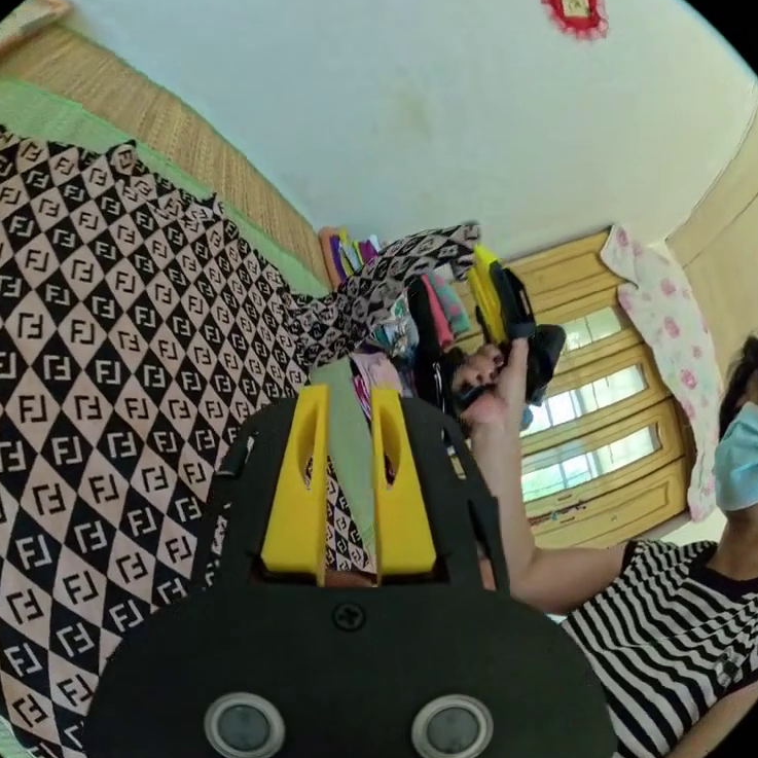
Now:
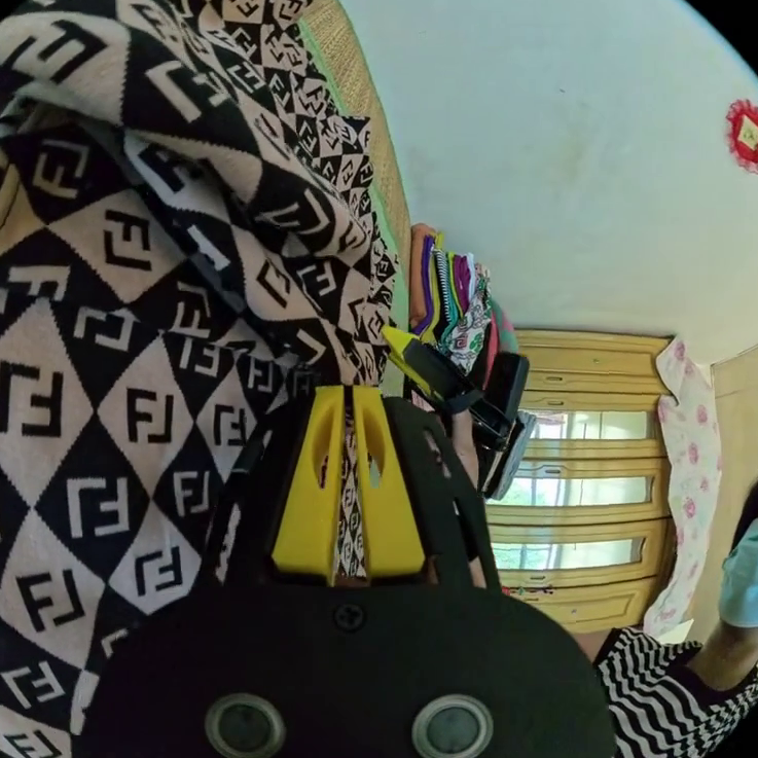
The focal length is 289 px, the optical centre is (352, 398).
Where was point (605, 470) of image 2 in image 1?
[590, 374]
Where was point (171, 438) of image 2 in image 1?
[148, 418]
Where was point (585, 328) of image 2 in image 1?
[522, 254]
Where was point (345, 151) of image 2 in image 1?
[206, 227]
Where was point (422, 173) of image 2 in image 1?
[301, 189]
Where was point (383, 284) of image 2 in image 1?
[283, 299]
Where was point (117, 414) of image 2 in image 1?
[122, 410]
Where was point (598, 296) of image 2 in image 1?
[515, 221]
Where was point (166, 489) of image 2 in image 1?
[151, 440]
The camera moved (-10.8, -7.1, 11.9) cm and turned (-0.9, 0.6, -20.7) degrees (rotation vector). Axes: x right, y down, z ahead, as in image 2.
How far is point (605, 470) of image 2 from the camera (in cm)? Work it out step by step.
Same point in image 1: (590, 374)
Lens distortion: too large to triangulate
Depth ≈ 123.9 cm
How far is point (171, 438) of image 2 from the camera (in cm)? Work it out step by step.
Same point in image 1: (148, 418)
Lens distortion: too large to triangulate
Depth ≈ 10.9 cm
